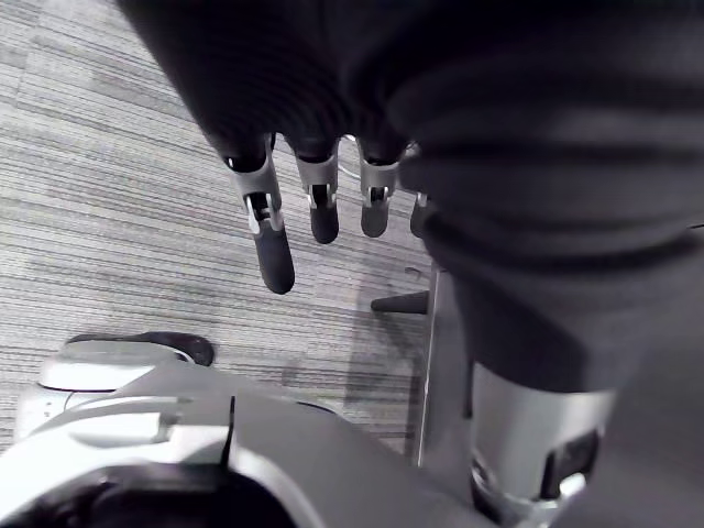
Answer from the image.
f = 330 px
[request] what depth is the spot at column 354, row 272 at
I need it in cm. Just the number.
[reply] 62.8
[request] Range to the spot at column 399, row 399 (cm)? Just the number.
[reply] 66.5
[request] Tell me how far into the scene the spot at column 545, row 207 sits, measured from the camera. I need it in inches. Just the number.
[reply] 2.2
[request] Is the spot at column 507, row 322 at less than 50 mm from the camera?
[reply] no
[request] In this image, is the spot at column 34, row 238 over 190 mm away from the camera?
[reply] yes
